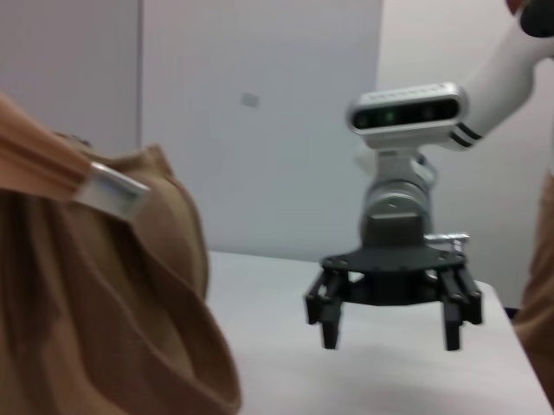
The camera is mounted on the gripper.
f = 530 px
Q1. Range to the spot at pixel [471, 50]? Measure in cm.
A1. Approximately 162.5 cm

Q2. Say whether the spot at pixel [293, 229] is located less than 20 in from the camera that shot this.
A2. No

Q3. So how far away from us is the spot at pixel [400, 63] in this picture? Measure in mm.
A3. Approximately 1658 mm

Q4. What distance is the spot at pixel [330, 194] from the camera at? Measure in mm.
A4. Approximately 900 mm

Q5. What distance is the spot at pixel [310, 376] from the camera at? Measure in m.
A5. Approximately 0.511 m

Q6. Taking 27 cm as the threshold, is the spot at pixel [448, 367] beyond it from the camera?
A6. Yes

